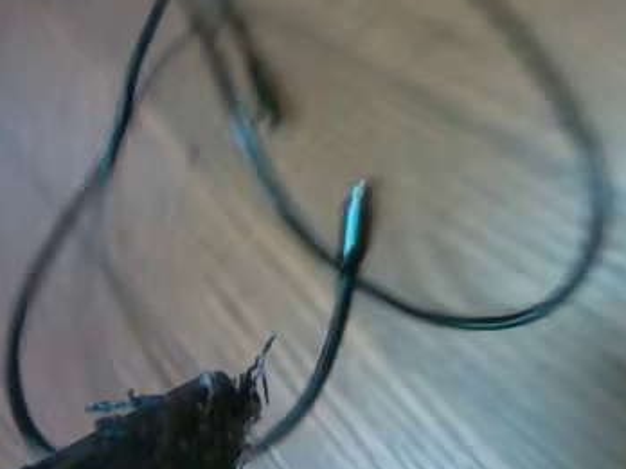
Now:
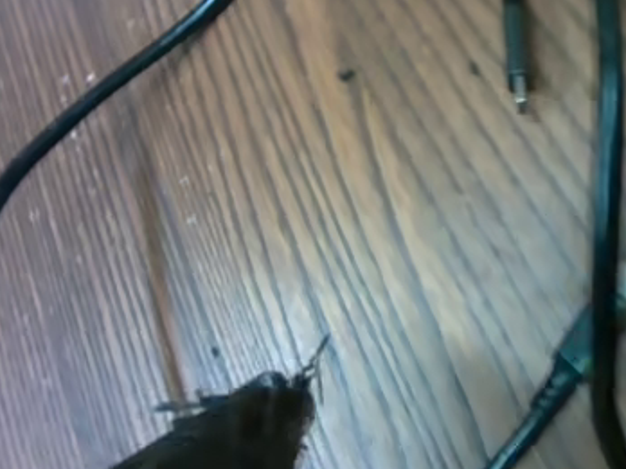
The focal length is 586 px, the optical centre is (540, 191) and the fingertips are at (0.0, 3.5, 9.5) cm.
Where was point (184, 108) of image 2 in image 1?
[117, 216]
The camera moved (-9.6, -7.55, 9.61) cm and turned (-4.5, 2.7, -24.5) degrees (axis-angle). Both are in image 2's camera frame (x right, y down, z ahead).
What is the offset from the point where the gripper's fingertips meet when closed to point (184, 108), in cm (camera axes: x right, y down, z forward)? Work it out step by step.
Match in image 1: (117, 216)
Lens distortion: small
With the camera's turn undone = (117, 216) rotated by (4.5, -2.7, 24.5) degrees = (108, -21)
Disparity in y = -21 − 108 = -129 px
Pixels from centre = -21 − 191 = -212 px
Depth = (focal length × move down − pixels from centre × move ahead) ÷ disparity = (586 × (-7.55) − (-212) × 9.61) ÷ (-129) = (-4424.3 − (-2037.32)) ÷ (-129) = -2386.98 ÷ (-129) = 18.5 cm
Right of the camera = (x − centre x) × depth ÷ focal length = (184 − 540) × 18.5 ÷ 586 = -11.2 cm
Down from the camera = (y − centre y) × depth ÷ focal length = (108 − 191) × 18.5 ÷ 586 = -2.6 cm
Offset = (right, down, depth) − fingertips = (-11.2, -2.6, 18.5) − (0.0, 3.5, 9.5) = (-11.2, -6.1, 9.0) cm
Between the fingers? no
